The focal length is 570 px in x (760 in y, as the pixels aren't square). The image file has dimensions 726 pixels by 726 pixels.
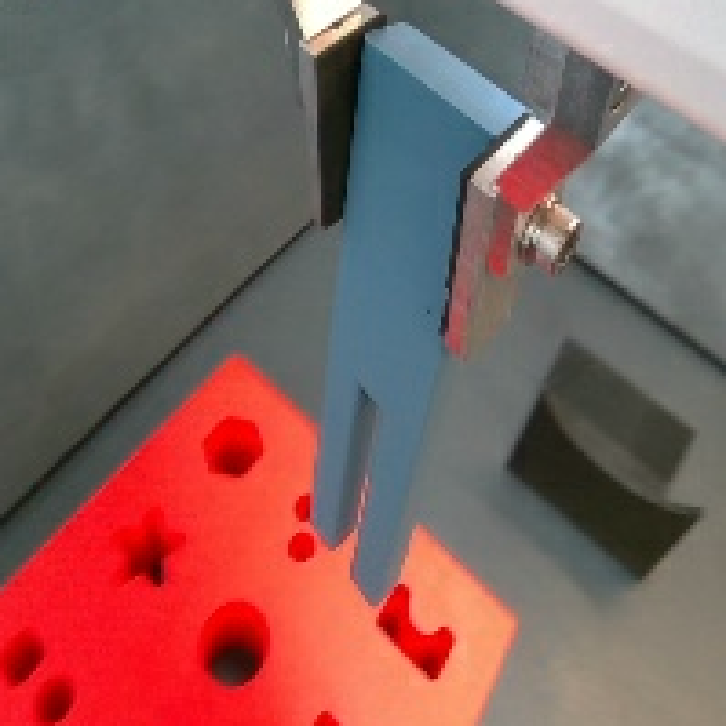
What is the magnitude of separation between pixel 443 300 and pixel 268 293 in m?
0.38

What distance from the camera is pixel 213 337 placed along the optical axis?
465 mm

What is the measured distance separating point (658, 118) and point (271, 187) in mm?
387

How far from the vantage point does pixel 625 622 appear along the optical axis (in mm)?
402

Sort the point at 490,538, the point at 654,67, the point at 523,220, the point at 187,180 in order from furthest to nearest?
1. the point at 187,180
2. the point at 490,538
3. the point at 523,220
4. the point at 654,67

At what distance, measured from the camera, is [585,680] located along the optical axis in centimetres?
37.6

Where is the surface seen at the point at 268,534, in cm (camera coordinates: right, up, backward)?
(-5.6, -7.6, -33.6)

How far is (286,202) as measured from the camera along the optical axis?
52.9 centimetres

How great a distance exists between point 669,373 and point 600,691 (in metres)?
0.26

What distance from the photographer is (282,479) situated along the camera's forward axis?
35.6 cm

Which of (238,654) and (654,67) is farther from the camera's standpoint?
(238,654)

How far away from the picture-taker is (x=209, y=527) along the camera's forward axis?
0.33 m

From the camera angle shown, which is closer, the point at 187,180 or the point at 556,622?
the point at 556,622

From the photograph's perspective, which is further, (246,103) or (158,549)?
(246,103)

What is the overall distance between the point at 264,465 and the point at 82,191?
196 mm

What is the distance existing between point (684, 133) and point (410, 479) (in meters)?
0.53

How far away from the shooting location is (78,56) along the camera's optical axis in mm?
396

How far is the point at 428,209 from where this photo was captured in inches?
5.18

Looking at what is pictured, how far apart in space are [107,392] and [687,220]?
0.54 meters

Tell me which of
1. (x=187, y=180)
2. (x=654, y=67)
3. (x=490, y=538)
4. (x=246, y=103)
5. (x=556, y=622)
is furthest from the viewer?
(x=246, y=103)

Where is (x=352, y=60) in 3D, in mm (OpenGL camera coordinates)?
(-2, 52, -131)

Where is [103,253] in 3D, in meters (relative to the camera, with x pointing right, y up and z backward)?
(-0.184, 0.059, -0.408)

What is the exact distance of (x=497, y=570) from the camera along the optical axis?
406 millimetres
